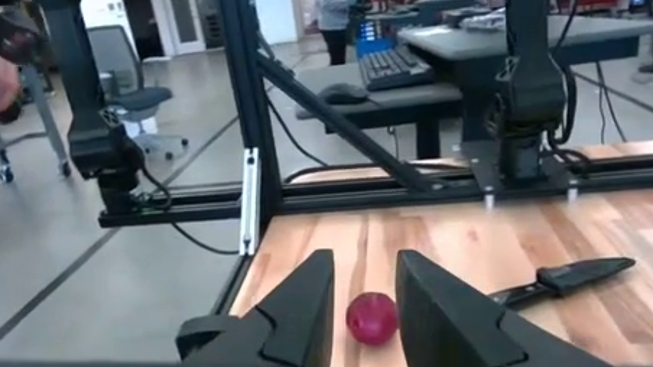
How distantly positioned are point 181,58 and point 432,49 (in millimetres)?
4544

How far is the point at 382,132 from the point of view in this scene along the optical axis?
0.997m

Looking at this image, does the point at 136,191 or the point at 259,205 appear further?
the point at 136,191

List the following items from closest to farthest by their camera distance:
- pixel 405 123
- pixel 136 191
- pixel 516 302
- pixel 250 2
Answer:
pixel 516 302 → pixel 250 2 → pixel 136 191 → pixel 405 123

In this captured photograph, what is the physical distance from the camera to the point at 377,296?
0.422 metres

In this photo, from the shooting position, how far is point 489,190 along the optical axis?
2.069ft

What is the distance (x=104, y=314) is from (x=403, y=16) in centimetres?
254.3

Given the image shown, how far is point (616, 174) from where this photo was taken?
643mm

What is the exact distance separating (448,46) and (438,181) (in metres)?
0.480

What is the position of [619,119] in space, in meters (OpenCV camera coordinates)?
(1.998, -0.440, 3.224)

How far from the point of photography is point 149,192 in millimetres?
758

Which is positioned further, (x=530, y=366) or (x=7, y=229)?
(x=7, y=229)

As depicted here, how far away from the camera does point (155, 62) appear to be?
16.774ft

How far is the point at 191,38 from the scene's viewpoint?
499.1cm

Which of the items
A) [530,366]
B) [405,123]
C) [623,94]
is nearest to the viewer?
[530,366]

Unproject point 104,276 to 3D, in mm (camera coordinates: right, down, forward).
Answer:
(-1073, 450, 2248)

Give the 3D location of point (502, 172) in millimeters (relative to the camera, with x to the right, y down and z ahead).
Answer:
(247, -15, 665)

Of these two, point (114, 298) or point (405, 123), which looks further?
point (114, 298)

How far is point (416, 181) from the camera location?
658 mm

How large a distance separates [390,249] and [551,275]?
181mm

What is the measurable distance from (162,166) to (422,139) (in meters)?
2.801

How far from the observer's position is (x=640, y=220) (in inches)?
21.74

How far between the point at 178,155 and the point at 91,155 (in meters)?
3.091
